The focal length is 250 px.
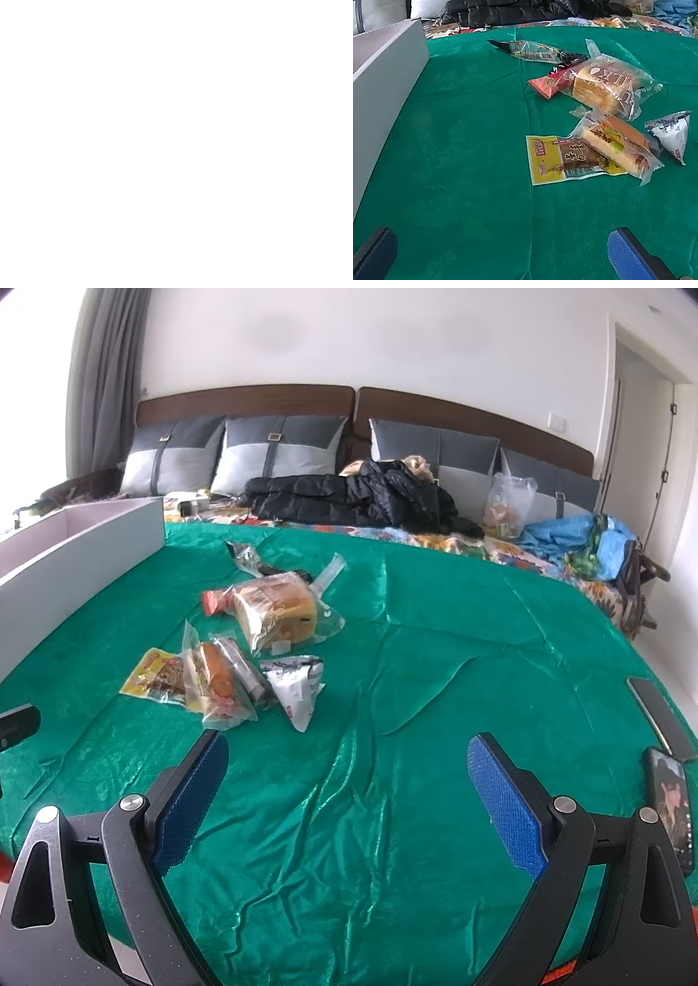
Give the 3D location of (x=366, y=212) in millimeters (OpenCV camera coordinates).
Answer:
(-165, 74, 214)

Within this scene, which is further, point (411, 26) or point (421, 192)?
point (411, 26)

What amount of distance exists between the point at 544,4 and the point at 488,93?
2.835 feet

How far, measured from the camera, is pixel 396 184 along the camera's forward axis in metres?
0.24

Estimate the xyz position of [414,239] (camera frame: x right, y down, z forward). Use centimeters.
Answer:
(-9.9, 8.9, 19.4)

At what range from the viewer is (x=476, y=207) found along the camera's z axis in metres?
0.22

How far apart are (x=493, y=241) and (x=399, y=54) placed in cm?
32.8

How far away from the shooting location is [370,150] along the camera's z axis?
0.26 m

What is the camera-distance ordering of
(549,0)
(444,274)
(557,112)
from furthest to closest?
(549,0) > (557,112) > (444,274)

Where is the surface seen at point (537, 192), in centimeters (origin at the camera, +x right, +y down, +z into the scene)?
(1.2, 5.0, 23.2)

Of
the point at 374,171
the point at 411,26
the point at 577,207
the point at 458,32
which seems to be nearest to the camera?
the point at 577,207

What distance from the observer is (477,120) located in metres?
0.33

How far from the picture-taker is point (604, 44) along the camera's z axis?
1.750ft

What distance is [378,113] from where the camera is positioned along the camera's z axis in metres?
0.28

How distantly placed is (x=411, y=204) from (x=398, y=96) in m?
0.20

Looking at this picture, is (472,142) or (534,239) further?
(472,142)

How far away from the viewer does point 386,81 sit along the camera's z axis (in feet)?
1.00

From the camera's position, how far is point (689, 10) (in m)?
1.16

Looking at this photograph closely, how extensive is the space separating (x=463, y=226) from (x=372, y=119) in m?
0.18

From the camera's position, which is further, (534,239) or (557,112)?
(557,112)

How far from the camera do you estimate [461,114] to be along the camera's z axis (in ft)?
1.10

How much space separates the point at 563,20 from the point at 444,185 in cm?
95.7

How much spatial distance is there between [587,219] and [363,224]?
8.63 inches
